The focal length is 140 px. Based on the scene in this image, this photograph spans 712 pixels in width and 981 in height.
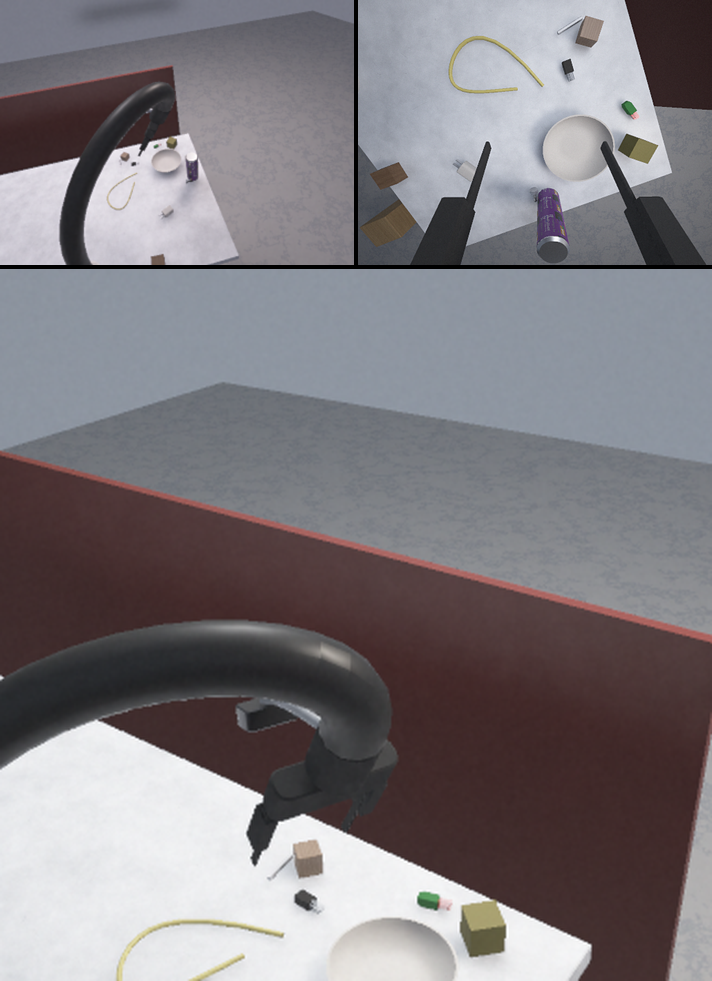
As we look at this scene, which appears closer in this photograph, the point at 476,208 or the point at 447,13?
the point at 447,13

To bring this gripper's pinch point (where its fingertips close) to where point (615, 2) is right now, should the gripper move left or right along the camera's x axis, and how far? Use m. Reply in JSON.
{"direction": "right", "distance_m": 0.136}

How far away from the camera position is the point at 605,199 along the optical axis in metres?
1.30

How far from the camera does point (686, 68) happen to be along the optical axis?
0.54 meters

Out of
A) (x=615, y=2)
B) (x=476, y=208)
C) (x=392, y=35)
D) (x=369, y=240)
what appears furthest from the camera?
(x=369, y=240)

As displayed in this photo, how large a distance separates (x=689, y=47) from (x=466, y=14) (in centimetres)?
70.3

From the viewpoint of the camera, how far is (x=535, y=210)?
36.9 centimetres

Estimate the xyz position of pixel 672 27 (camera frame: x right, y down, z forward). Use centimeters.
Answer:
(49.8, -38.0, 52.5)

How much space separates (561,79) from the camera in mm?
295

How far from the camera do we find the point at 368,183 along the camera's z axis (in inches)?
52.32

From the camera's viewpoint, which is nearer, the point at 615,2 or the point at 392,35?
the point at 615,2

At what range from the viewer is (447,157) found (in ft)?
1.12

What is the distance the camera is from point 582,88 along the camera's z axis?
29.8cm

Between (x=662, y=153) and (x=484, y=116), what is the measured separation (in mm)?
405

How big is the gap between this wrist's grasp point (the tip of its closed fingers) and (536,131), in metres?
0.19

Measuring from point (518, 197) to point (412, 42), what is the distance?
0.40 metres

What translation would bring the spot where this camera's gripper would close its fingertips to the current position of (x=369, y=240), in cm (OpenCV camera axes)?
(-171.0, 110.7, 135.5)

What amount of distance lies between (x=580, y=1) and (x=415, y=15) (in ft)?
1.02

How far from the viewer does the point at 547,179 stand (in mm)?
348

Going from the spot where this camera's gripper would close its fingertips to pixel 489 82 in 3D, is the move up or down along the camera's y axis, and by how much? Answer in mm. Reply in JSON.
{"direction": "up", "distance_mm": 115}

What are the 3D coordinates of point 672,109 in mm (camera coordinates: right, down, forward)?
(1046, -171, 1105)

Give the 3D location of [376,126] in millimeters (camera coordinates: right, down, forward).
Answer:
(-360, -15, 329)

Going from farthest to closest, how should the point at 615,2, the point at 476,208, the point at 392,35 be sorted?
the point at 476,208 → the point at 392,35 → the point at 615,2

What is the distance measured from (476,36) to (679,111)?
1.48 meters

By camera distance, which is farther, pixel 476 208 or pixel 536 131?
pixel 476 208

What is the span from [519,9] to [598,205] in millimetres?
1502

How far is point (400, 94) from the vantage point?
1.019 ft
